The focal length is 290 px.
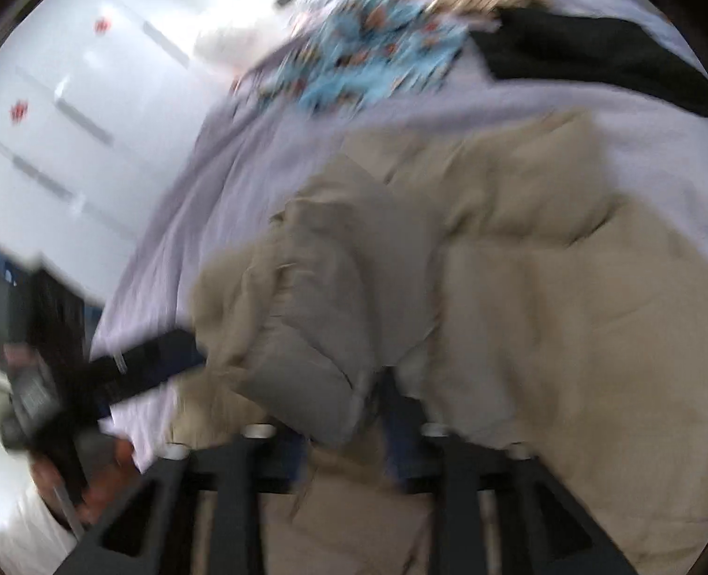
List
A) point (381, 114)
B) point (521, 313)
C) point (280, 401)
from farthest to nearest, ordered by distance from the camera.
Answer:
1. point (381, 114)
2. point (521, 313)
3. point (280, 401)

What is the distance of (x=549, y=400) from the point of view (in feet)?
0.417

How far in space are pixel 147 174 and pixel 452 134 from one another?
5.552ft

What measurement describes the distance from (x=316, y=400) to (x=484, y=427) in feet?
0.340

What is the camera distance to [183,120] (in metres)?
1.359

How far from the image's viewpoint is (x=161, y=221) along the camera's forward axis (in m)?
0.532

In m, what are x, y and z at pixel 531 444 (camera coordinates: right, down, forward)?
(0.100, 0.085, 0.121)

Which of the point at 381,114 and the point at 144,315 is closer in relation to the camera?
the point at 381,114

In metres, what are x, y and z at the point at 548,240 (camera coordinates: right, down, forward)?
(0.117, -0.030, 0.144)

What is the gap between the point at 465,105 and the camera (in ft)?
0.833

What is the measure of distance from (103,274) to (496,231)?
5.565 feet

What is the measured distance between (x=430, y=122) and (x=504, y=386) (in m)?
0.265

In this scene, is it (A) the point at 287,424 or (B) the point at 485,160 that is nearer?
(A) the point at 287,424

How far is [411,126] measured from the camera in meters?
0.279

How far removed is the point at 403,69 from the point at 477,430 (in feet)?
1.444

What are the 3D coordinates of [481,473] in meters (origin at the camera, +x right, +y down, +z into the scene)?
(0.034, 0.048, 0.059)

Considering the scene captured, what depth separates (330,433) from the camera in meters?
0.094

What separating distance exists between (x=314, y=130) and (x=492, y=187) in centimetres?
31.6

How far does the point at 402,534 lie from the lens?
0.122 m

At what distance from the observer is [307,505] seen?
154mm

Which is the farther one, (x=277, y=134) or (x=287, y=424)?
(x=277, y=134)

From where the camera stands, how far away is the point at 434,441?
7.0 cm

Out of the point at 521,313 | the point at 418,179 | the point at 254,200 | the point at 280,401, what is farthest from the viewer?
the point at 254,200
